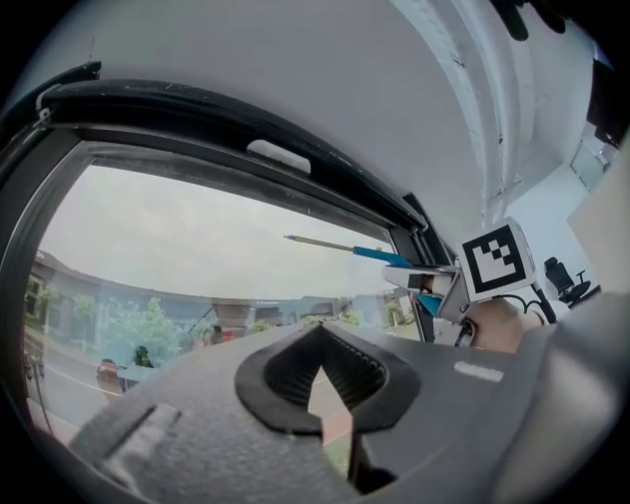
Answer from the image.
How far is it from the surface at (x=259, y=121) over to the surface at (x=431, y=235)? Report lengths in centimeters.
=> Roughly 47.6 centimetres
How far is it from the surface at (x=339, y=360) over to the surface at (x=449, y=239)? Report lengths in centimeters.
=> Roughly 124.5 centimetres
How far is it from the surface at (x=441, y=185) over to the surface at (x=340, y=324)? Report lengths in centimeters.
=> Roughly 59.0 centimetres
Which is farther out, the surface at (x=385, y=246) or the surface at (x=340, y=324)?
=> The surface at (x=385, y=246)
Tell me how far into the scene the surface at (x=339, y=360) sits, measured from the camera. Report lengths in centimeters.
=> Roughly 8.0 centimetres
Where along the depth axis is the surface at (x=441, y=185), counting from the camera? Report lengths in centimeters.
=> Roughly 40.1 centimetres
